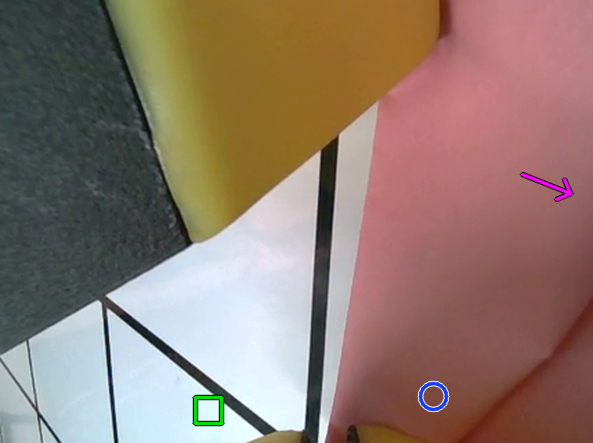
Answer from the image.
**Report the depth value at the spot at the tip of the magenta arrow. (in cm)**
6.1

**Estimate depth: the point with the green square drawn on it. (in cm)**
13.7

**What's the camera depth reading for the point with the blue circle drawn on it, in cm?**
8.1

